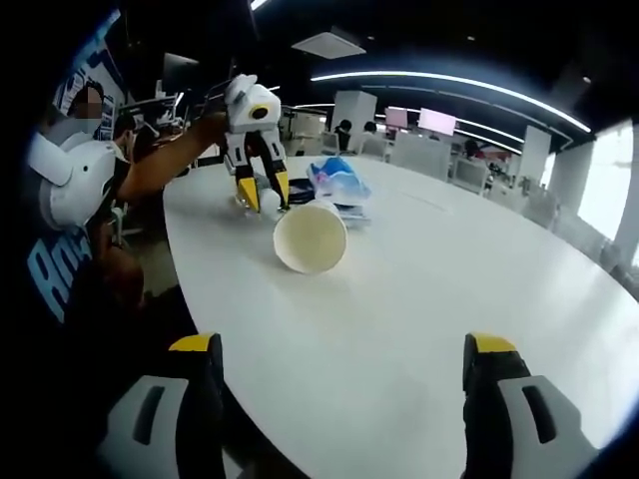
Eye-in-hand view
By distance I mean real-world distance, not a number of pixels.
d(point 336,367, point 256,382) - 60 millimetres
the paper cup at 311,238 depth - 204 millimetres
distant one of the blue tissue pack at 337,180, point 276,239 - the blue tissue pack at 337,180
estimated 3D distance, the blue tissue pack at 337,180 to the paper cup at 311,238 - 154 millimetres
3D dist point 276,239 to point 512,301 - 320 millimetres
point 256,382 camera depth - 115 millimetres
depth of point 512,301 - 215 millimetres
